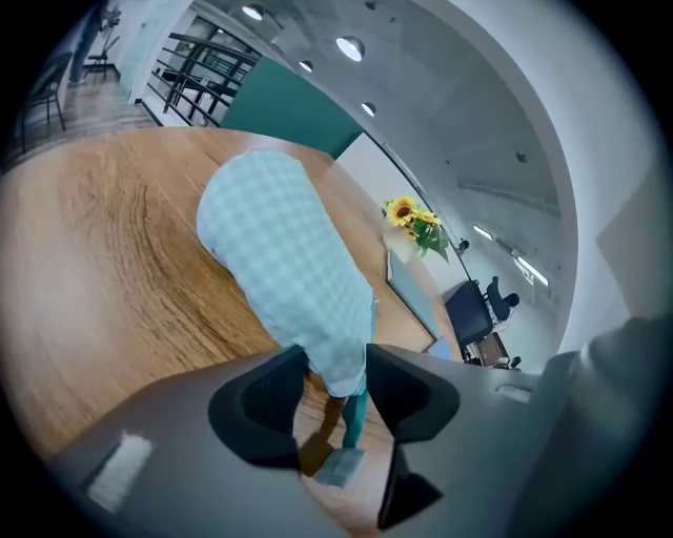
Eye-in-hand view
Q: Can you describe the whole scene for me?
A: A gripper with dark jaws is at a wooden table, with a pale blue-green checked fabric item at its tips. Yellow sunflowers stand toward the far side of the table. Beyond it is an office-like room with ceiling lights, a dark railing and some chairs.
Q: If you measured straight from point (270, 306) to the spot at pixel (289, 264) with a ruler, what would you get?
A: 26 mm
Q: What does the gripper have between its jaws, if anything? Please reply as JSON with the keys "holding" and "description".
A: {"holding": true, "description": "a soft, light blue-green checked fabric item"}
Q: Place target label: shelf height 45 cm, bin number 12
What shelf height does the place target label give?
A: 45 cm
Q: what is distance of the spot at pixel (289, 264) to the camera
A: 89 mm
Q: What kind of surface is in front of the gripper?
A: A wooden tabletop
